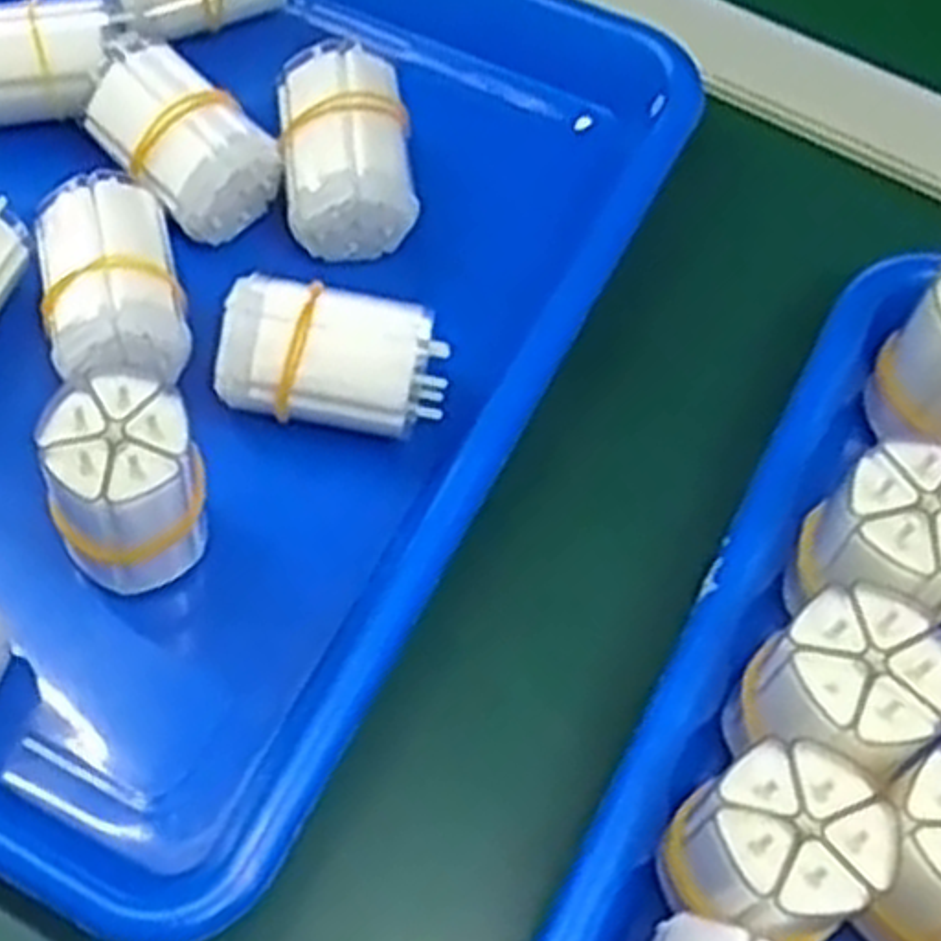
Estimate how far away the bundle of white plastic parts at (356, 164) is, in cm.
43.8
